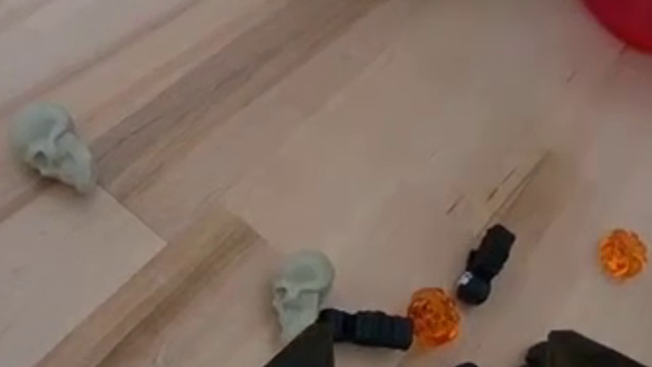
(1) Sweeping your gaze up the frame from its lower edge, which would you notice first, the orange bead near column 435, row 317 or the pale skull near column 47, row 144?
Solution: The orange bead.
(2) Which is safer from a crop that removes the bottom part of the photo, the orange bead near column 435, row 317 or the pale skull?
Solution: The pale skull.
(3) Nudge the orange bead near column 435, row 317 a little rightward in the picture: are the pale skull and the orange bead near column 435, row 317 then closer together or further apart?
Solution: Further apart.
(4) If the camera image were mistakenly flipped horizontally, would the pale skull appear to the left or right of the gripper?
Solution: Right.
